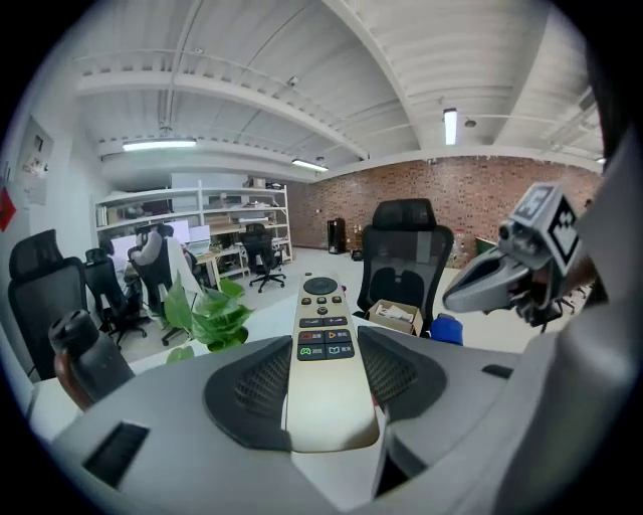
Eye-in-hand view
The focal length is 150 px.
Tell me the distance from the viewpoint to the remote seen at (x=324, y=342).
=> 9 cm.
What's the camera depth reading for the spot at (x=253, y=331)?
=> 41 cm.
Quick one: depth of the spot at (x=275, y=148)?
=> Its depth is about 312 cm.
Checking: how far is the spot at (x=376, y=293) from my camera right now?
=> That's 90 cm.
